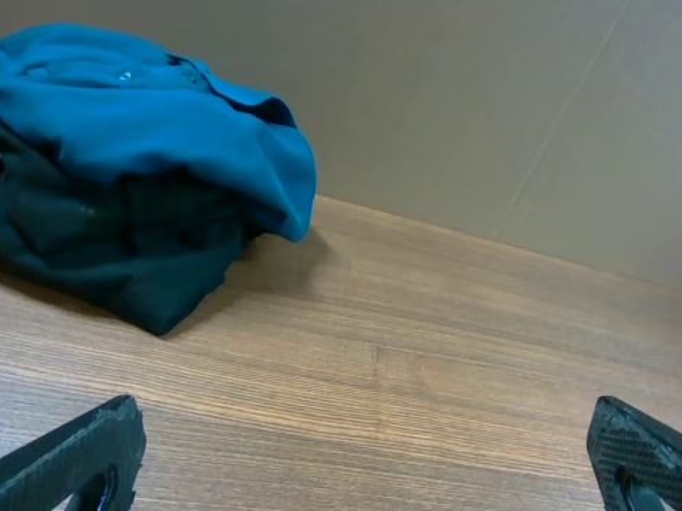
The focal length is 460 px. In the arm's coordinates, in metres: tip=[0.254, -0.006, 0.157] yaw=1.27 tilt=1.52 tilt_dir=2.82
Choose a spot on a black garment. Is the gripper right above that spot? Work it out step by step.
Black garment: pixel (71, 233)
Going straight down, the gripper lands: below the image
Gap right in the image ≈ -0.170 m
Gap up in the image ≈ 0.204 m
Image right, in the arm's axes = (cos(yaw), sin(yaw)) = (cos(1.27), sin(1.27)) = (0.296, 0.955)
Image up, in the arm's axes = (-sin(yaw), cos(yaw)) = (-0.955, 0.296)
Move = gap right × image right + gap up × image up = -0.170 × (0.296, 0.955) + 0.204 × (-0.955, 0.296) = (-0.245, -0.102) m
New position = tip + move = (0.254, -0.006) + (-0.245, -0.102) = (0.009, -0.108) m
Length of the move = √((-0.245)² + (-0.102)²) = 0.265 m
Lined up (within 0.02 m)? 0.265 ≥ 0.02, so no
